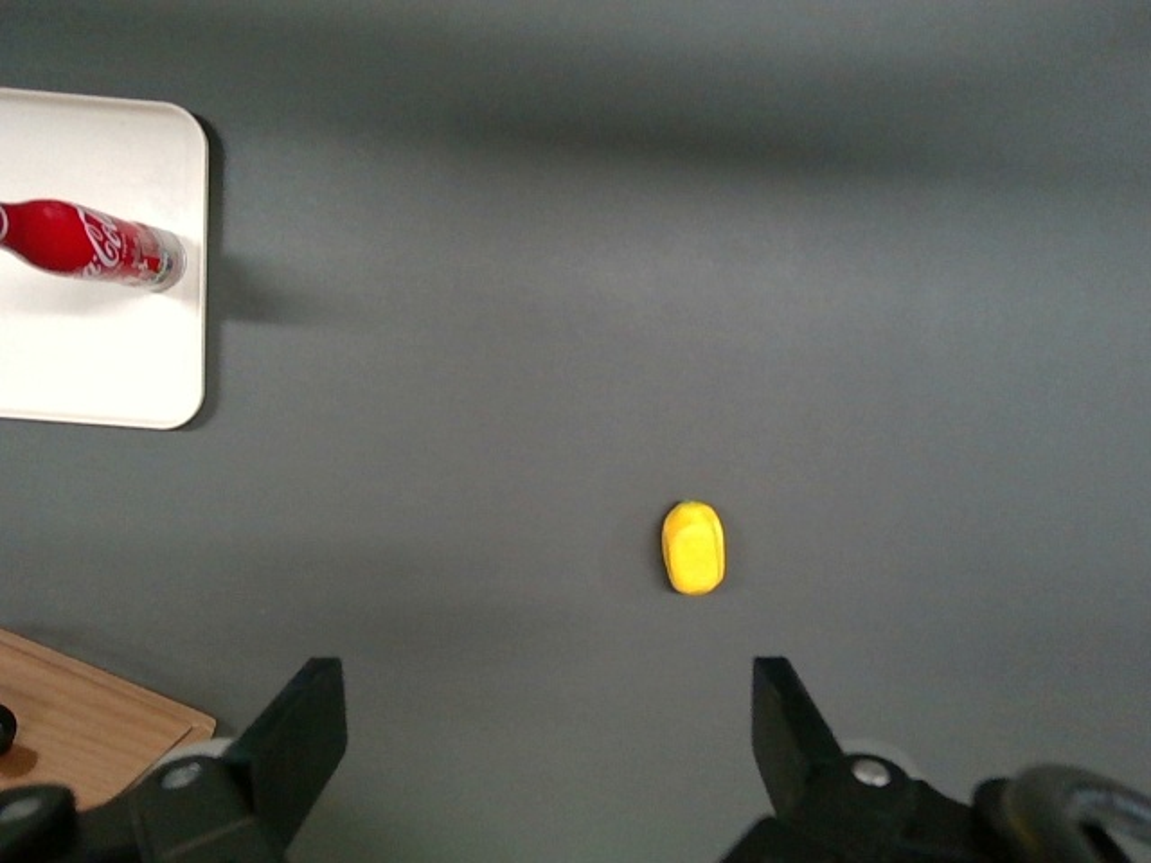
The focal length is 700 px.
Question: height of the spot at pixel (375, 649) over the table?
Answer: 0.0 cm

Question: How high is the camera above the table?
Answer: 59.8 cm

